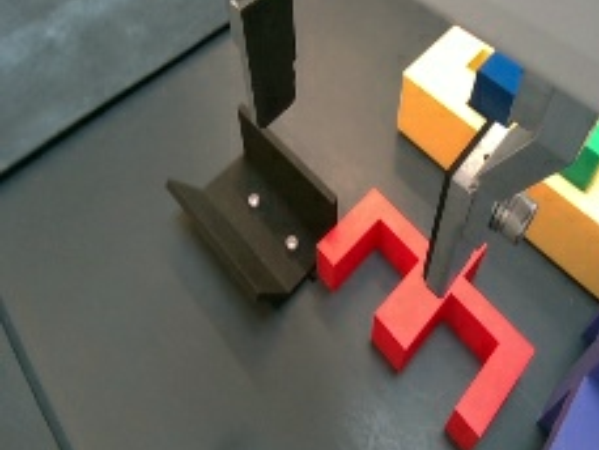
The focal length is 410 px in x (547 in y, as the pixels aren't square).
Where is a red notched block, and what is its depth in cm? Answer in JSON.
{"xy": [419, 299], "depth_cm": 30.2}
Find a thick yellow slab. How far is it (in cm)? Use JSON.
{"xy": [443, 111], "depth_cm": 36.2}
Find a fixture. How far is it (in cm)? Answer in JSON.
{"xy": [257, 226], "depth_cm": 36.1}
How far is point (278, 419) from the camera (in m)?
0.295
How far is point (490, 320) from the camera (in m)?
0.295
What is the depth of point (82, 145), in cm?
41.2
